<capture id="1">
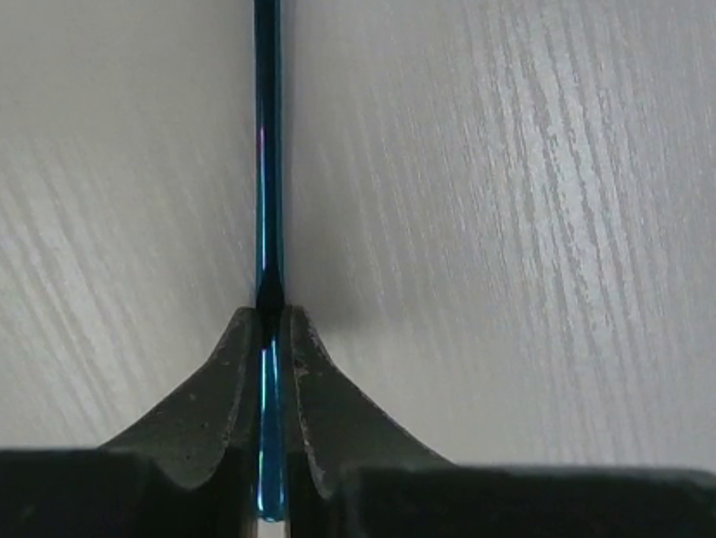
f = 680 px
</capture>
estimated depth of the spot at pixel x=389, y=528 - 3.3 cm
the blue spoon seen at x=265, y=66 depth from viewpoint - 12.5 cm
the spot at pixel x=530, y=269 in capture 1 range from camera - 14.5 cm
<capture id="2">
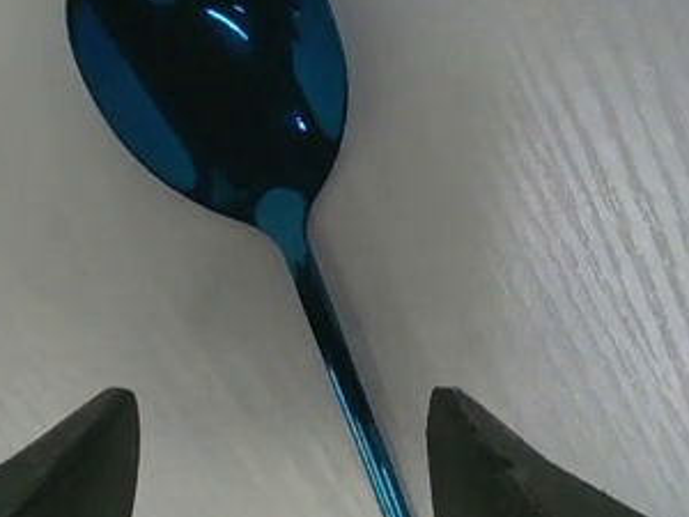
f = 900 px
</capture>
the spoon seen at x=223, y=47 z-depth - 14.2 cm
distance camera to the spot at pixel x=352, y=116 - 15.1 cm
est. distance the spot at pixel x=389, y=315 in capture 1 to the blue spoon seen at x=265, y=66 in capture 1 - 5.9 cm
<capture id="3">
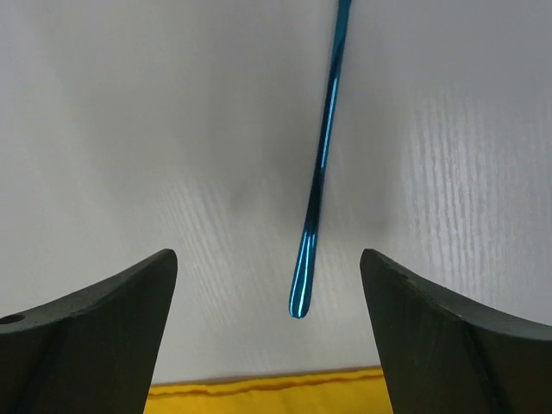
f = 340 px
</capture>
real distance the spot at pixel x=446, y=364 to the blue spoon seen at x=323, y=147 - 10.3 cm
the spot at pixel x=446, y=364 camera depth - 7.8 cm
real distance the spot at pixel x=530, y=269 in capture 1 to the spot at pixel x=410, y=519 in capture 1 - 11.7 cm
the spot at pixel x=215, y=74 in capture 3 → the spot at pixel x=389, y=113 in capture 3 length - 8.0 cm
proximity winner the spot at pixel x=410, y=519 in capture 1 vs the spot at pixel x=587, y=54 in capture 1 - The spot at pixel x=410, y=519 in capture 1
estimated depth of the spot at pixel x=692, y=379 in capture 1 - 15.6 cm
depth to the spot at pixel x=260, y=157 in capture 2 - 14.8 cm
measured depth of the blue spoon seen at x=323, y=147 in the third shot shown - 15.6 cm
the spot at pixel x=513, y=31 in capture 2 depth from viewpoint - 14.6 cm
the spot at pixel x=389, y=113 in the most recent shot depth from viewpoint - 14.6 cm
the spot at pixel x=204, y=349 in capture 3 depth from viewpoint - 21.1 cm
